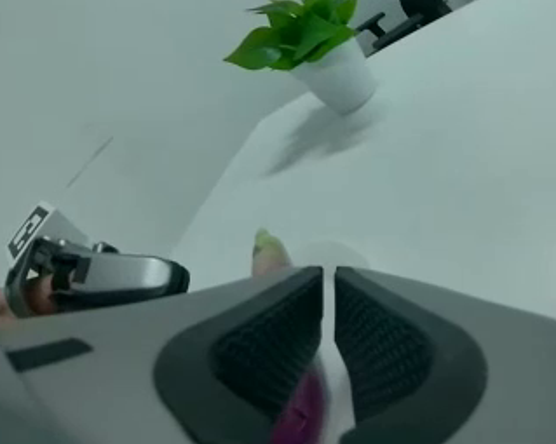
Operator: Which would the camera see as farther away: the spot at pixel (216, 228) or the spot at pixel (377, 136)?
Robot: the spot at pixel (216, 228)
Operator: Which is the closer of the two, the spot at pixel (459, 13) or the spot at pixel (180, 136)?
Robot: the spot at pixel (459, 13)
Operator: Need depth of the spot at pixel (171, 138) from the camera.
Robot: 117.6 centimeters
